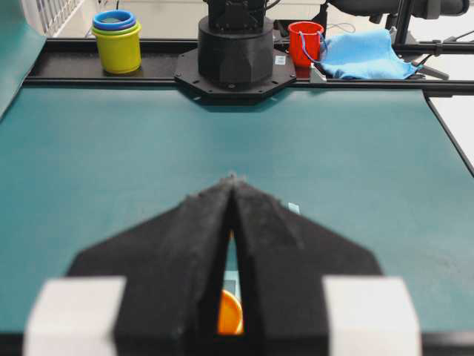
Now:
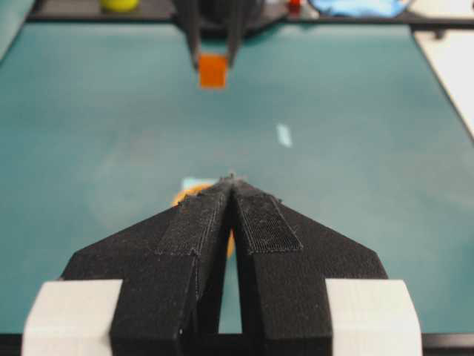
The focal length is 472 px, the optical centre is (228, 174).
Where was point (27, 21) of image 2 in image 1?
[25, 84]
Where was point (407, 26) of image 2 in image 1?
[420, 90]
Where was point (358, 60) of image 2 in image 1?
[372, 127]
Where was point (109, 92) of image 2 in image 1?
[106, 163]
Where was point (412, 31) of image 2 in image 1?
[426, 96]
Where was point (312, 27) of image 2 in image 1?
[322, 92]
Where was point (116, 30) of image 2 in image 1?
[117, 94]
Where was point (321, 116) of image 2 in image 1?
[335, 192]
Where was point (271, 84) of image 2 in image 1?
[280, 154]
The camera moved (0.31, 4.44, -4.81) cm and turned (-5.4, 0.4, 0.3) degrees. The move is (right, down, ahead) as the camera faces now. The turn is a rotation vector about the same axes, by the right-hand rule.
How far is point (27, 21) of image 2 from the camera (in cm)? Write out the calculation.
Match in image 1: (25, 84)
Lens distortion: small
With the camera's turn undone = (25, 84) rotated by (5.4, -0.4, -0.3) degrees = (16, 38)
Disparity in y = 38 − 21 = 17 px
Pixels from centre = 38 − 174 = -136 px
Depth = (focal length × move down − pixels from centre × move ahead) ÷ disparity = (472 × 4.44 − (-136) × (-4.81)) ÷ 17 = (2095.68 − 654.16) ÷ 17 = 1441.52 ÷ 17 = 84.8 cm
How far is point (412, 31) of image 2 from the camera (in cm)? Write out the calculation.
Match in image 1: (426, 96)
Lens distortion: small
With the camera's turn undone = (426, 96) rotated by (5.4, -0.4, -0.3) degrees = (426, 49)
Disparity in y = 49 − 31 = 18 px
Pixels from centre = 49 − 174 = -125 px
Depth = (focal length × move down − pixels from centre × move ahead) ÷ disparity = (472 × 4.44 − (-125) × (-4.81)) ÷ 18 = (2095.68 − 601.25) ÷ 18 = 1494.43 ÷ 18 = 83.0 cm
